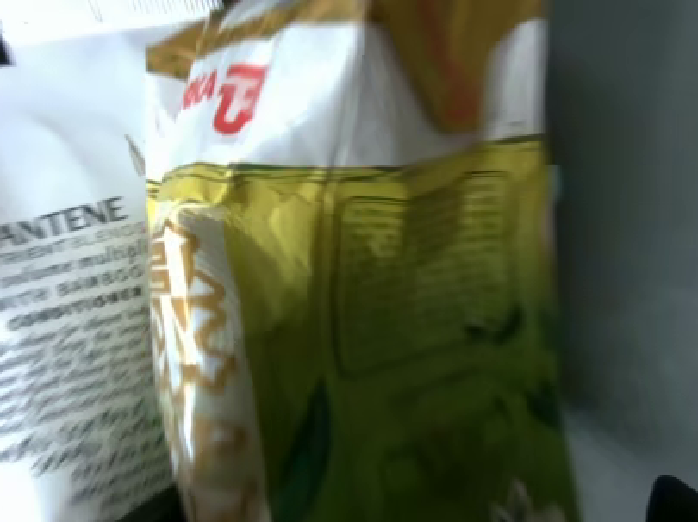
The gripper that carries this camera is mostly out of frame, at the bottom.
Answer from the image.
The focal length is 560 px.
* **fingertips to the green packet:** 2.2 cm
